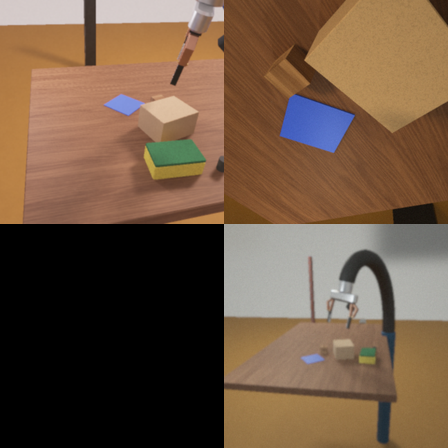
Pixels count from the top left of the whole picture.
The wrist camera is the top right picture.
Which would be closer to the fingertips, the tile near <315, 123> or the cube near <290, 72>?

The cube

